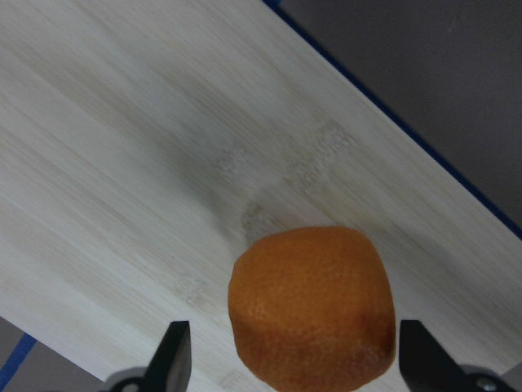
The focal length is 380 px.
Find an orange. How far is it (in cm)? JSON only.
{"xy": [311, 304], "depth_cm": 13.8}
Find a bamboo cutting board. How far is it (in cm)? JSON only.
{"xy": [176, 131], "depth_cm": 17.8}
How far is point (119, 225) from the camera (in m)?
0.200
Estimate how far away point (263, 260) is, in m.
0.155
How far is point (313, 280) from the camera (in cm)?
14.2
